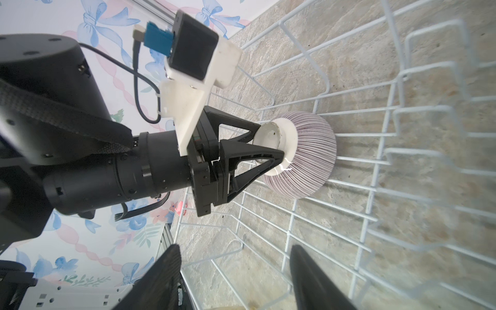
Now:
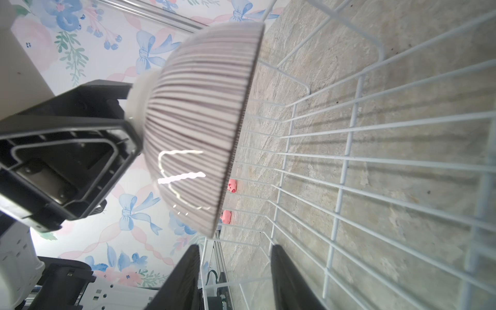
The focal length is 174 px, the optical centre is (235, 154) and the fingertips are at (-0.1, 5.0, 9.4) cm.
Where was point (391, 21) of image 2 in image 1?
[334, 66]
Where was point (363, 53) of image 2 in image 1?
[315, 82]
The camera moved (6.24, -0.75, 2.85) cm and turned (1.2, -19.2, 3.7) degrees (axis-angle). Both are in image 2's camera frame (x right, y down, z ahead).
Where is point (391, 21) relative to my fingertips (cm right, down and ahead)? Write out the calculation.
In image 1: (334, 66)
Lens distortion: small
Without the rotation = (334, 66) rotated by (-1.2, 19.2, -3.7) degrees = (423, 34)
Disparity in x = 423 - 391 = 32 px
Pixels from centre = 423 - 235 = 188 px
Depth = (focal length × move right - pixels from centre × move ahead) / disparity = (174 × 6.24 - 188 × 2.85) / 32 = (1085.76 - 535.8) / 32 = 549.96 / 32 = 17.2 cm
Right of the camera ≈ 15.5 cm
Down from the camera ≈ -12.4 cm
Offset = (right, down, depth) - fingertips = (15.5, -12.4, 17.2) - (-0.1, 5.0, 9.4) = (15.6, -17.4, 7.8) cm
Would closing now pinch that exact spot? no
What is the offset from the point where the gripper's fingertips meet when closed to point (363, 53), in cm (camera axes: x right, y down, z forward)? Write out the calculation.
In image 1: (315, 82)
Lens distortion: small, but non-square pixels can throw off triangulation
Estimated depth ≈ 18.9 cm
Right of the camera ≈ 14.0 cm
Down from the camera ≈ -10.3 cm
Offset = (right, down, depth) - fingertips = (14.0, -10.3, 18.9) - (-0.1, 5.0, 9.4) = (14.1, -15.3, 9.5) cm
Would closing now pinch that exact spot? no
